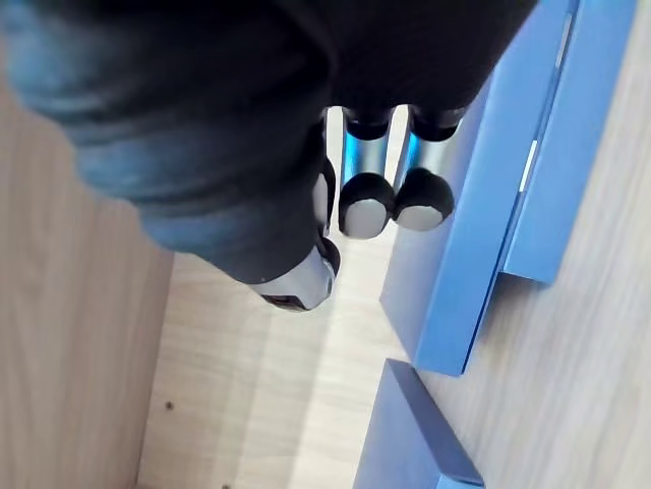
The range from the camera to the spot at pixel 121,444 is 15.4 inches.
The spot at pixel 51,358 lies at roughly 10.0 inches from the camera.
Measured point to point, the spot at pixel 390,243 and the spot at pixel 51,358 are 15.4 inches apart.
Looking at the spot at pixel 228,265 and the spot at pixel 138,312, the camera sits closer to the spot at pixel 228,265.
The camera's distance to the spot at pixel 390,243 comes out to 17.4 inches.
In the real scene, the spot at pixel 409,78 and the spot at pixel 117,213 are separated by 12.7 inches, point to point.
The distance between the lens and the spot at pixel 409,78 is 2.8 inches.
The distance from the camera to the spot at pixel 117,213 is 12.1 inches.
